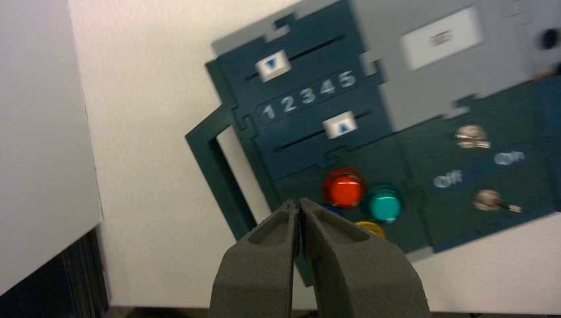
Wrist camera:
(1) Set the gripper width for the green knob at x=386, y=207: how wide is it? Report lengths in m. A rough figure will do.
Solution: About 0.02m.
(2) Checking: how far is the green knob at x=386, y=207 from my camera right now? Report lengths in m. A rough figure will do.
Solution: Looks like 0.21m.
